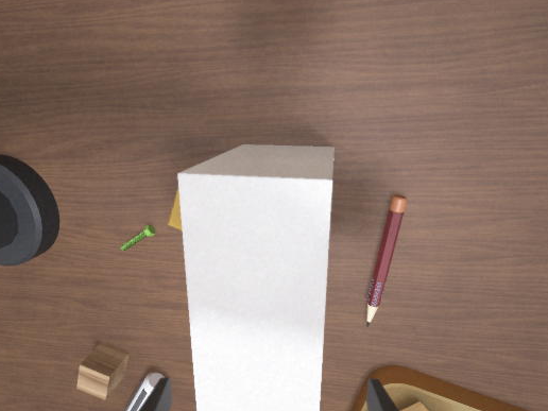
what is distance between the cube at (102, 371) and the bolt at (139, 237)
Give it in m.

That's roughly 0.123m.

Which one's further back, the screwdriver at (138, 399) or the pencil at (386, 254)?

The screwdriver, it's more distant.

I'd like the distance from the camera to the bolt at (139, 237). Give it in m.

0.253m from the camera.

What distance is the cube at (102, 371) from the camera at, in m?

Around 0.276m.

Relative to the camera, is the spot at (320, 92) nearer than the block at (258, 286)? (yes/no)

No

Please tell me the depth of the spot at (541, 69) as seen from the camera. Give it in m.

Its depth is about 0.179m.

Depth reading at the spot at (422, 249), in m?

The depth is 0.221m.

